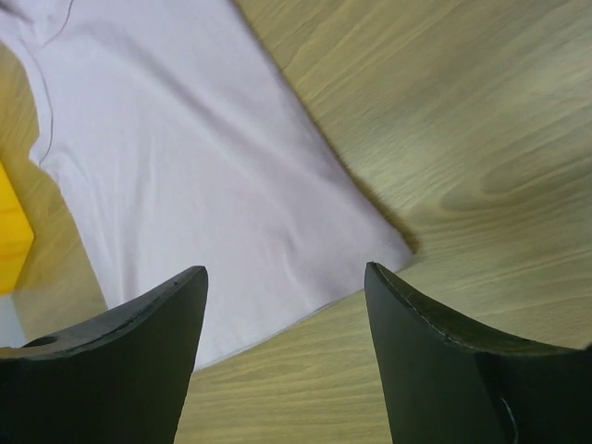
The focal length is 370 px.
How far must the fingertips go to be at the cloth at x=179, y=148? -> approx 22.2 cm
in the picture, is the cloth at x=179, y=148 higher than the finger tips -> yes
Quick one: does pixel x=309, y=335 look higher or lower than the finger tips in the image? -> lower
